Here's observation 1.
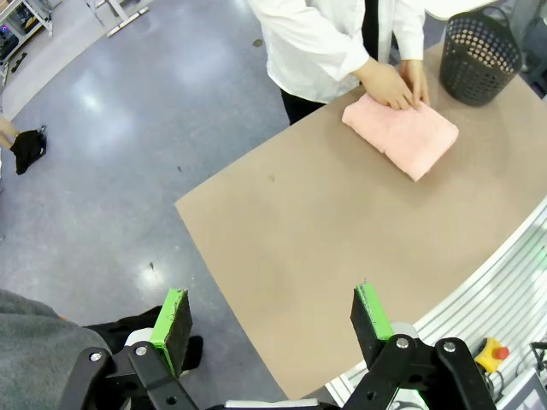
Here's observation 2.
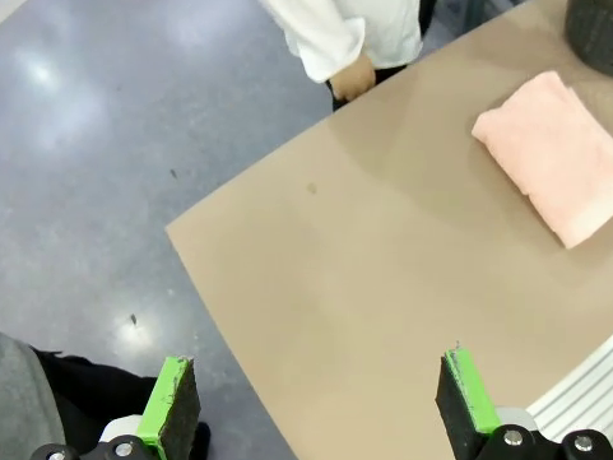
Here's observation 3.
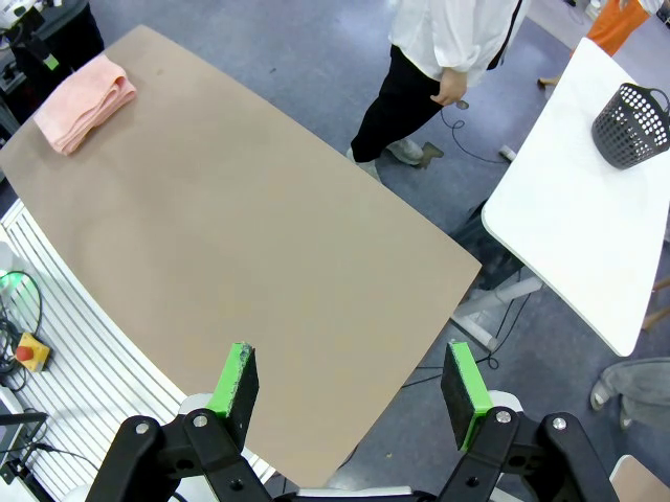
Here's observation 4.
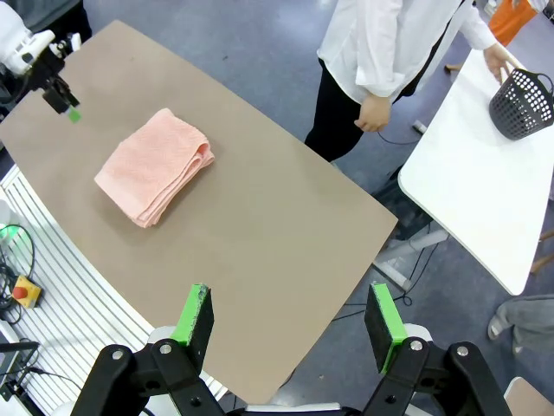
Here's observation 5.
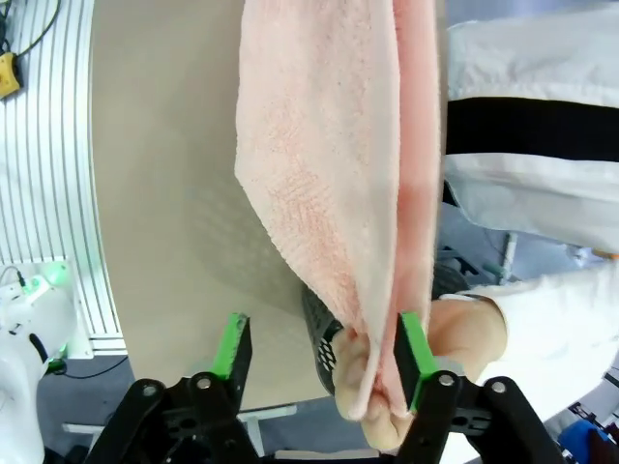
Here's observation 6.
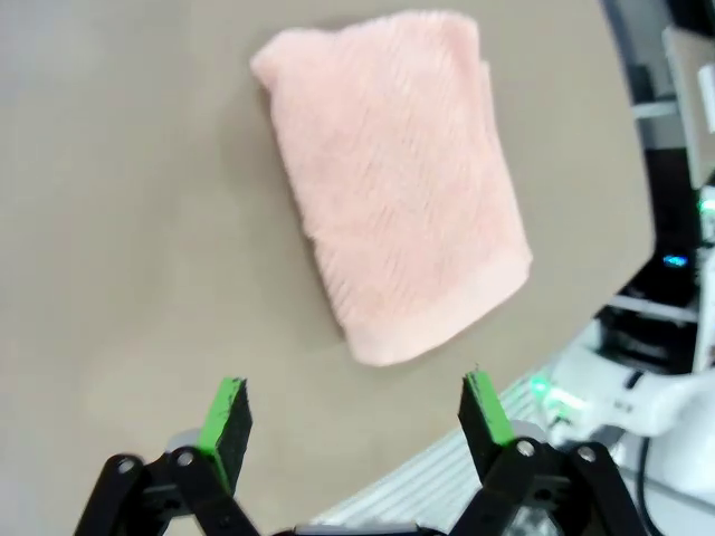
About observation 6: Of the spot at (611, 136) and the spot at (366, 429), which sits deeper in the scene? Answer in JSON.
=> {"answer": "spot at (611, 136)"}
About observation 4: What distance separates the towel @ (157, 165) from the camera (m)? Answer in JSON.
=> {"answer_m": 0.69}
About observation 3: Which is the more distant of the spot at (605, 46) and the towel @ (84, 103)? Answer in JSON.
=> {"answer": "spot at (605, 46)"}
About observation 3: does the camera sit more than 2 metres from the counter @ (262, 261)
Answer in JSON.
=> {"answer": false}
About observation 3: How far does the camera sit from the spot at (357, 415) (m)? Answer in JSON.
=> {"answer_m": 0.68}
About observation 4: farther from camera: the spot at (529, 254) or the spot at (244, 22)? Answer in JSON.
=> {"answer": "spot at (244, 22)"}
